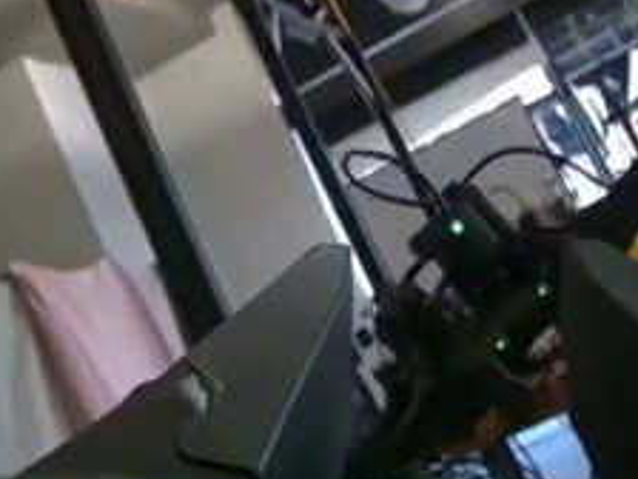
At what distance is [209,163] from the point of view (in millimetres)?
4016

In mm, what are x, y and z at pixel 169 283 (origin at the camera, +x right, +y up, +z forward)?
(-131, -37, 851)

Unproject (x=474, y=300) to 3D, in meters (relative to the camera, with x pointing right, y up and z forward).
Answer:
(0.125, -0.048, 0.743)

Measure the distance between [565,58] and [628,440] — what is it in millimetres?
4776

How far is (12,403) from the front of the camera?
291.3 cm

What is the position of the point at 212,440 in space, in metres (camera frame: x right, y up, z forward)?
(-0.007, -0.013, 0.064)

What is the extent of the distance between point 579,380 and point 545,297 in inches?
25.51

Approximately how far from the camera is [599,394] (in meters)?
0.093

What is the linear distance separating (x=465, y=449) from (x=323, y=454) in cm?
63.6

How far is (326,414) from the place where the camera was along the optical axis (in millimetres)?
82

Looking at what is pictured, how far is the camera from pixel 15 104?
3.980 meters

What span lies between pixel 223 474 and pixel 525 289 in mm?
698

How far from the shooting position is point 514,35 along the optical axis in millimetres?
4654

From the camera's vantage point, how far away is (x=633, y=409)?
85 mm

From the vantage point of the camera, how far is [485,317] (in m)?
0.724

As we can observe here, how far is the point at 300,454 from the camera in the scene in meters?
0.071

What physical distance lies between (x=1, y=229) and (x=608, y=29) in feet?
9.890
